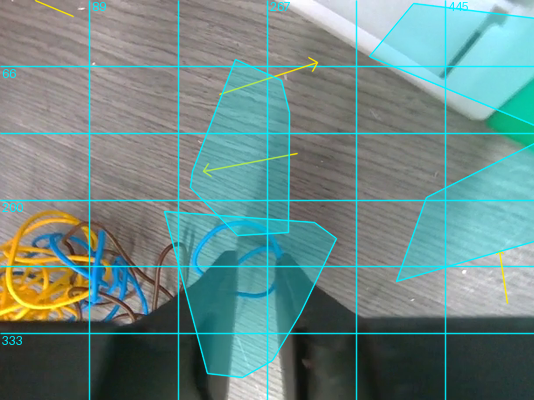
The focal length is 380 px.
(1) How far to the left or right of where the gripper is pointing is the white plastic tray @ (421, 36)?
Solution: Right by 1.6 in
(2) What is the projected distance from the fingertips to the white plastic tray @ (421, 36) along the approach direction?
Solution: 0.4 in
